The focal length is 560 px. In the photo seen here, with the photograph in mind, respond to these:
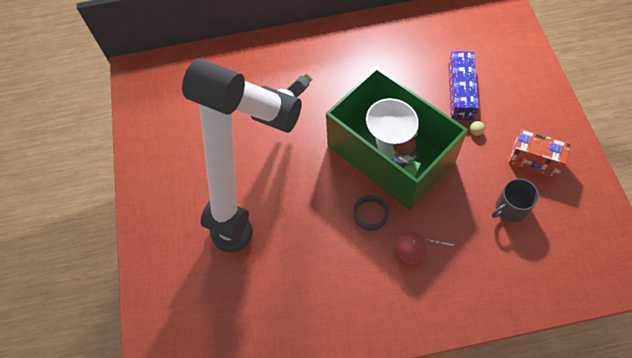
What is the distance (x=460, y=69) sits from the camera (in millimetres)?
1605

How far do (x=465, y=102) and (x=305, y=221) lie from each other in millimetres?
556

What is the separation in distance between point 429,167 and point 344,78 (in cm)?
47.5

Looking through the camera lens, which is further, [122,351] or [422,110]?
[422,110]

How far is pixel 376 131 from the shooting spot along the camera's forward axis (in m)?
1.449

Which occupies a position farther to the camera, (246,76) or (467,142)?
(246,76)

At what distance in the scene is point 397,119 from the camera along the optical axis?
147.2 centimetres

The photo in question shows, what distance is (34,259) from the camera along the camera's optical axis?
7.801 feet

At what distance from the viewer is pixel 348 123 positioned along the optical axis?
1.581m

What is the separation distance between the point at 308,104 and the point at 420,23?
1.518 feet

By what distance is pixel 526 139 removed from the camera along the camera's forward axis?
1.473 meters

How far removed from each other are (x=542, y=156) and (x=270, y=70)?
0.822 metres

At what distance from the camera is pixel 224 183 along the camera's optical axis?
4.079 feet

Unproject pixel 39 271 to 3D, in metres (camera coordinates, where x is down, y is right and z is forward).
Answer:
(0.388, -1.168, 2.354)

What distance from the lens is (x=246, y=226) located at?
145.0 cm

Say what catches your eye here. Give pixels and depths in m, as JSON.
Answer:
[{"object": "bowl", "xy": [392, 121], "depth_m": 1.469}, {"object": "box", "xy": [463, 86], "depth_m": 1.580}, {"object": "mug", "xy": [517, 198], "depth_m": 1.484}]

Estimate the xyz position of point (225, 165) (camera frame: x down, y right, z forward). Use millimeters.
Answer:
(-30, -195, 1200)
